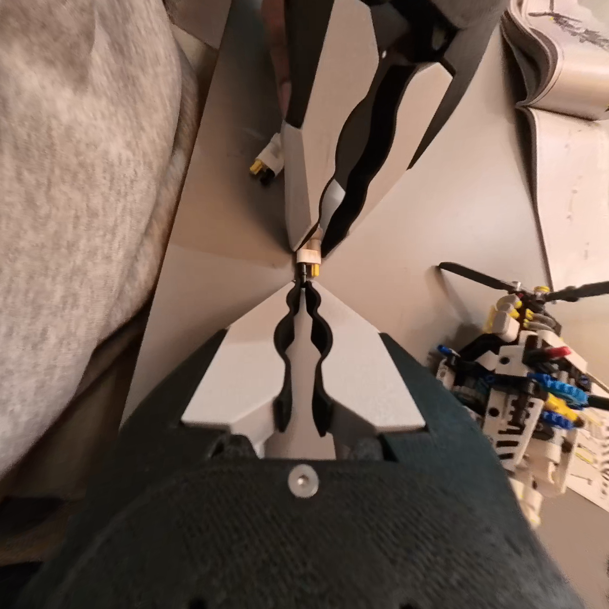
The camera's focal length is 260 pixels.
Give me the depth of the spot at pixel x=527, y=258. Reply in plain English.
Somewhere near 232mm.
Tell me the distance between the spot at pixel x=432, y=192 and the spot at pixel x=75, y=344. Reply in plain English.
Best guess: 239mm.
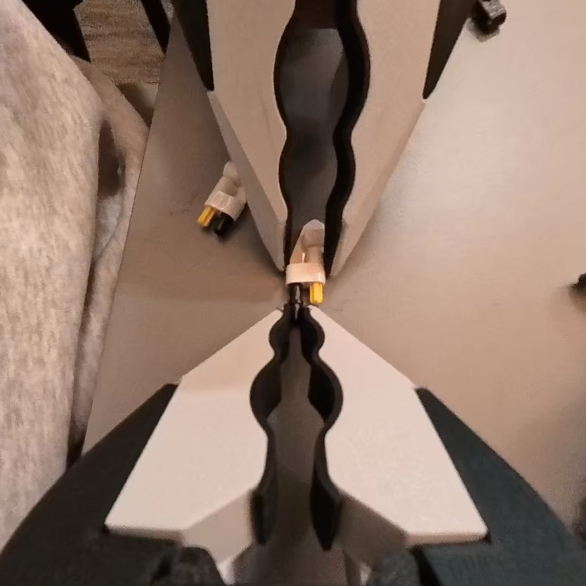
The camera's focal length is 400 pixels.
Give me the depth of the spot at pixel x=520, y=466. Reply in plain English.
Somewhere near 129mm.
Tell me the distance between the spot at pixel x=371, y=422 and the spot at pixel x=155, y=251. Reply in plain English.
Best guess: 127mm.
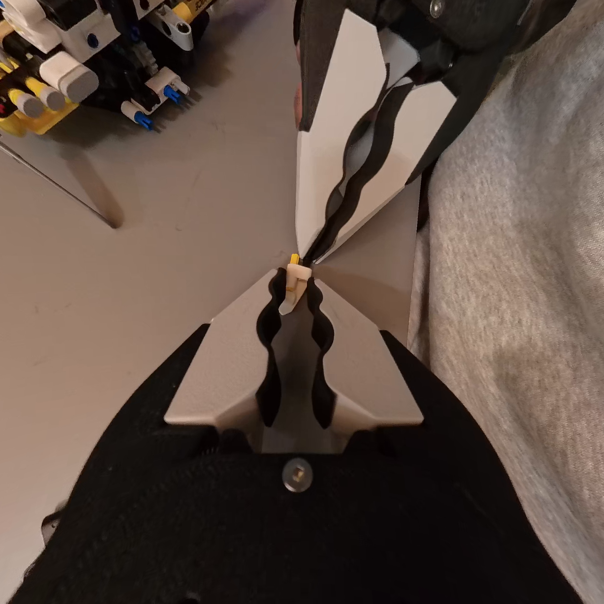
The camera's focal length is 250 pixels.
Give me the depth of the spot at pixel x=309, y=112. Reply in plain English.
Somewhere near 107mm.
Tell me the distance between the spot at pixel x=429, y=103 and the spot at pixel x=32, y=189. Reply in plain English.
Best guess: 196mm.
